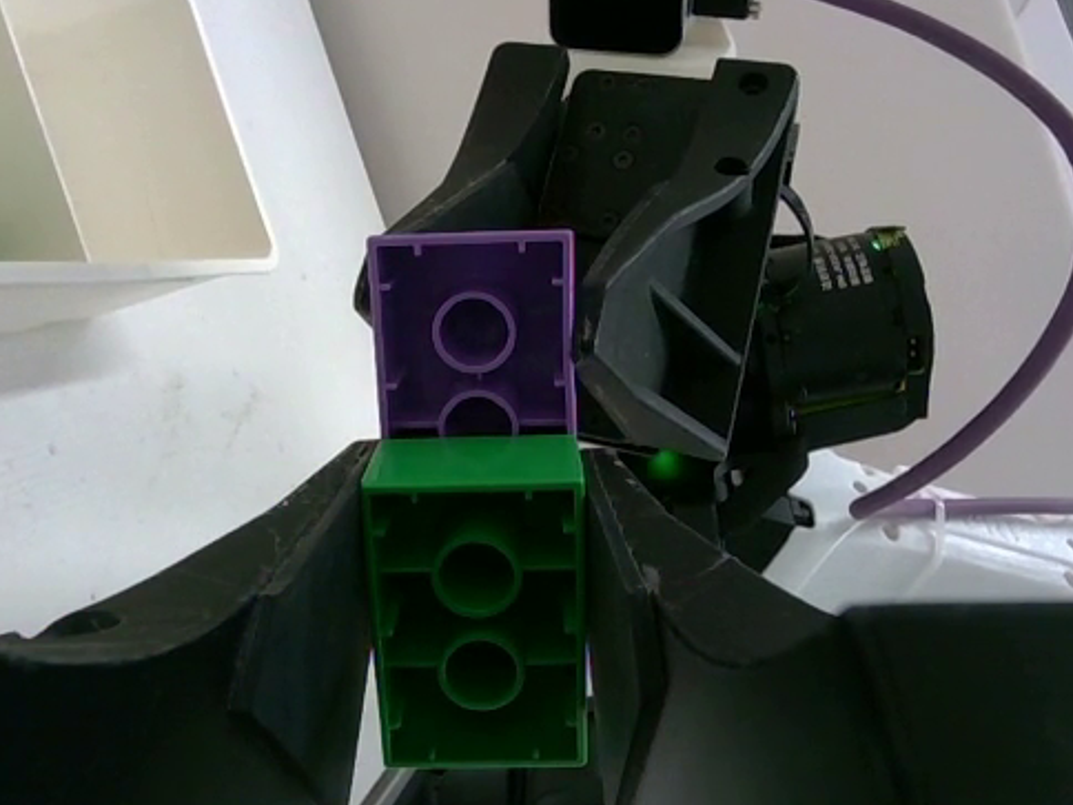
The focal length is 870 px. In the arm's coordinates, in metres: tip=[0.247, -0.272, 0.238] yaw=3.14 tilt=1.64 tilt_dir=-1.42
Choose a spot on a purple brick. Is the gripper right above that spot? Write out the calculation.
Purple brick: pixel (471, 309)
Spot straight below the gripper: (493, 461)
Offset right in the image ≈ -0.023 m
Offset up in the image ≈ 0.012 m
Image right, in the arm's axes = (cos(yaw), sin(yaw)) = (cos(3.14), sin(3.14)) = (-1.000, 0.002)
Image up, in the arm's axes = (-sin(yaw), cos(yaw)) = (-0.002, -1.000)
Move = offset right * image right + offset up * image up = -0.023 * (-1.000, 0.002) + 0.012 * (-0.002, -1.000) = (0.023, -0.012) m
Target = tip + move = (0.247, -0.272) + (0.023, -0.012) = (0.270, -0.284) m
Distance to move = sqrt(0.023^2 + (-0.012)^2) = 0.026 m
Lined up (within 0.02 m)? 0.026 >= 0.02, so no
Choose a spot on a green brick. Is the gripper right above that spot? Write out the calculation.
Green brick: pixel (471, 515)
Spot straight below the gripper: (493, 461)
Offset right in the image ≈ -0.010 m
Offset up in the image ≈ -0.020 m
Image right, in the arm's axes = (cos(yaw), sin(yaw)) = (cos(3.14), sin(3.14)) = (-1.000, 0.002)
Image up, in the arm's axes = (-sin(yaw), cos(yaw)) = (-0.002, -1.000)
Move = offset right * image right + offset up * image up = -0.010 * (-1.000, 0.002) + (-0.020) * (-0.002, -1.000) = (0.010, 0.020) m
Target = tip + move = (0.247, -0.272) + (0.010, 0.020) = (0.257, -0.252) m
Distance to move = sqrt(0.010^2 + 0.020^2) = 0.022 m
Lined up (within 0.02 m)? 0.022 >= 0.02, so no
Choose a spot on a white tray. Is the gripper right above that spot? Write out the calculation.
White tray: pixel (14, 60)
Spot straight below the gripper: (493, 461)
Offset right in the image ≈ -0.068 m
Offset up in the image ≈ 0.205 m
Image right, in the arm's axes = (cos(yaw), sin(yaw)) = (cos(3.14), sin(3.14)) = (-1.000, 0.002)
Image up, in the arm's axes = (-sin(yaw), cos(yaw)) = (-0.002, -1.000)
Move = offset right * image right + offset up * image up = -0.068 * (-1.000, 0.002) + 0.205 * (-0.002, -1.000) = (0.068, -0.205) m
Target = tip + move = (0.247, -0.272) + (0.068, -0.205) = (0.315, -0.477) m
Distance to move = sqrt(0.068^2 + (-0.205)^2) = 0.216 m
Lined up (within 0.02 m)? 0.216 >= 0.02, so no
